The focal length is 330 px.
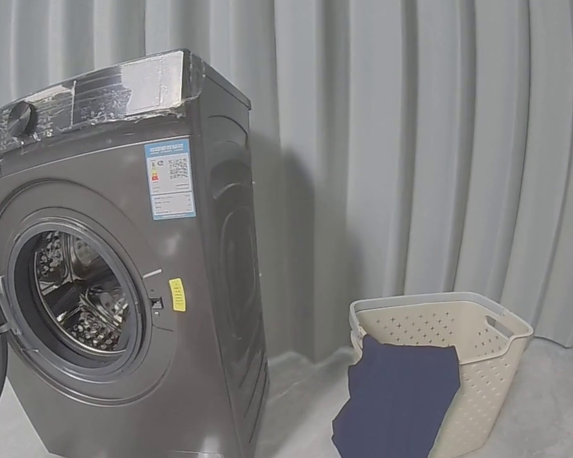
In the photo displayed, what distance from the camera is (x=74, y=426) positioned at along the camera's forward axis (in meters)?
0.60

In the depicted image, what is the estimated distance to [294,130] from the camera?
97.5cm

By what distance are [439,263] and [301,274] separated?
44.9 centimetres

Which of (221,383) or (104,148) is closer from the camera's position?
(104,148)

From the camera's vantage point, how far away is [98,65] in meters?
0.95

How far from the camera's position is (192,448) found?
22.42 inches

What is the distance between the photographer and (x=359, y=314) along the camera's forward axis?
2.460 ft

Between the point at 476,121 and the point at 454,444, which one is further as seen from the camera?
the point at 476,121

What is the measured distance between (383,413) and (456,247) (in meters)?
0.69

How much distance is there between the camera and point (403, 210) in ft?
3.21

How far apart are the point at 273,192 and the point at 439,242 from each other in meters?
0.54

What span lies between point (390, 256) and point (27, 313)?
3.162ft

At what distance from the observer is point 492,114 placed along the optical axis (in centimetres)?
92.1

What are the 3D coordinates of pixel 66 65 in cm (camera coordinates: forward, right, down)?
(93.5, -70.1, -56.2)

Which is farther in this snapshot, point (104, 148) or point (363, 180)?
point (363, 180)

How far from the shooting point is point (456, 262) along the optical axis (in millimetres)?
1026

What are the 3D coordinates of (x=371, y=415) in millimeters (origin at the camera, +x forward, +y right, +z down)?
(505, 152, 330)
